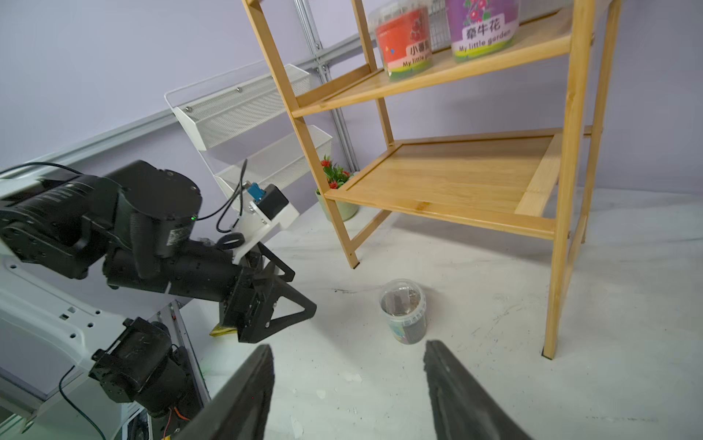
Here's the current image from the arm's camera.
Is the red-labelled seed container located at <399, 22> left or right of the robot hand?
right
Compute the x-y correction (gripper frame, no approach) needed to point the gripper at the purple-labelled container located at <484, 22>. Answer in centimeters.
11.3 to the right / 13.0 up
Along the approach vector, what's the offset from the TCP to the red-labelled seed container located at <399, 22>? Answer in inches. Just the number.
9.8
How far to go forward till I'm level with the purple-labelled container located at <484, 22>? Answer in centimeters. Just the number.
19.0
